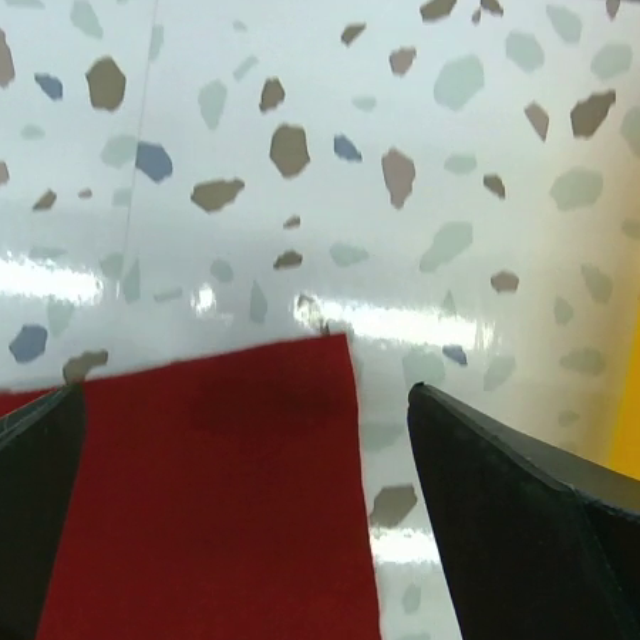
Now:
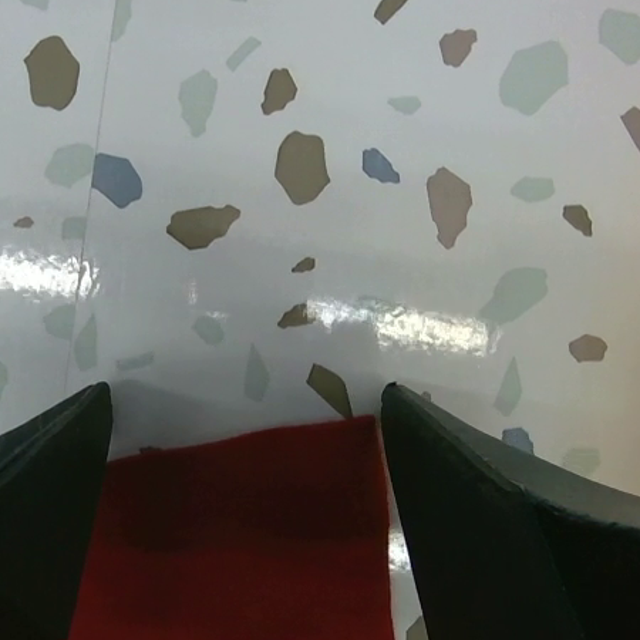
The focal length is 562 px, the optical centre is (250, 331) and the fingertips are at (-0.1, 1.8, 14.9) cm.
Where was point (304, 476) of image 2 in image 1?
[293, 378]
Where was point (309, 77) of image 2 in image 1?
[293, 84]
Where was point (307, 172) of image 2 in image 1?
[293, 154]
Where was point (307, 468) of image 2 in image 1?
[296, 372]
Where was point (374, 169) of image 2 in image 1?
[343, 151]
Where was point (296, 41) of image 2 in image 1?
[284, 58]
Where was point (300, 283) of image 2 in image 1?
[289, 235]
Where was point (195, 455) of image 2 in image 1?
[211, 364]
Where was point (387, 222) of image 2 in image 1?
[353, 189]
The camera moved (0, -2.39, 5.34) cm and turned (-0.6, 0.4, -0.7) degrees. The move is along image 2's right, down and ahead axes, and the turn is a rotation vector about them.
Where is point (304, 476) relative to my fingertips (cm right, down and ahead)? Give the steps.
Same point in image 1: (293, 378)
Lens distortion: small
With the camera's turn undone = (293, 378) rotated by (0.6, -0.4, 0.7) degrees = (288, 373)
Disparity in y = 373 − 476 = -103 px
Pixels from centre = 373 − 331 = 42 px
Depth = (focal length × move down − pixels from centre × move ahead) / disparity = (562 × (-2.39) − 42 × 5.34) / (-103) = (-1343.18 − 224.28) / (-103) = -1567.46 / (-103) = 15.2 cm
Right of the camera = (x − centre x) × depth / focal length = (304 − 250) × 15.2 / 562 = 1.5 cm
Down from the camera = (y − centre y) × depth / focal length = (476 − 331) × 15.2 / 562 = 3.9 cm
Offset = (right, down, depth) − fingertips = (1.5, 3.9, 15.2) − (-0.1, 1.8, 14.9) = (1.6, 2.1, 0.3) cm
Would the fingertips close on that exact spot? maybe
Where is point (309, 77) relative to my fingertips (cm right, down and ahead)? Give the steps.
Same point in image 1: (293, 84)
Lens distortion: small, but there's too little parallax to triangulate reliably
Depth by eye ≈ 14.8 cm
Right of the camera = (x − centre x) × depth / focal length = (309 − 250) × 14.8 / 562 = 1.6 cm
Down from the camera = (y − centre y) × depth / focal length = (77 − 331) × 14.8 / 562 = -6.7 cm
Offset = (right, down, depth) − fingertips = (1.6, -6.7, 14.8) − (-0.1, 1.8, 14.9) = (1.7, -8.5, -0.1) cm
Would the fingertips close on that exact spot? no
